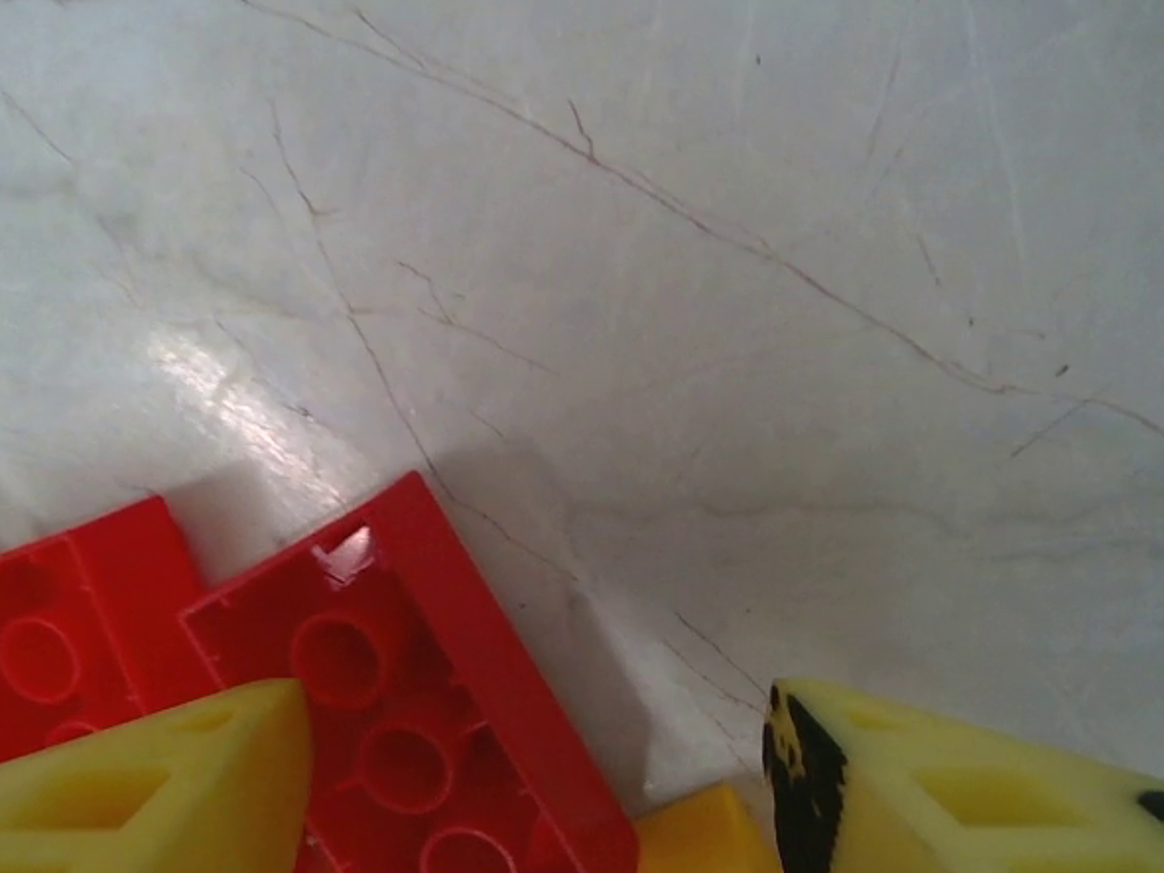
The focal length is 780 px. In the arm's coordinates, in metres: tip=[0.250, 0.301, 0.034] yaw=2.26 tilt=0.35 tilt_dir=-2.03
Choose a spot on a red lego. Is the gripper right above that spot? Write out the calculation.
Red lego: pixel (457, 785)
Spot straight below the gripper: (558, 644)
Gap right in the image ≈ -0.012 m
Gap up in the image ≈ -0.012 m
Image right, in the arm's axes = (cos(yaw), sin(yaw)) = (cos(2.26), sin(2.26)) = (-0.636, 0.772)
Image up, in the arm's axes = (-sin(yaw), cos(yaw)) = (-0.772, -0.636)
Move = gap right × image right + gap up × image up = -0.012 × (-0.636, 0.772) + (-0.012) × (-0.772, -0.636) = (0.017, -0.002) m
New position = tip + move = (0.250, 0.301) + (0.017, -0.002) = (0.267, 0.299) m
Distance to move = √(0.017² + (-0.002)²) = 0.017 m
Lined up (within 0.02 m)? 0.017 < 0.02, so yes
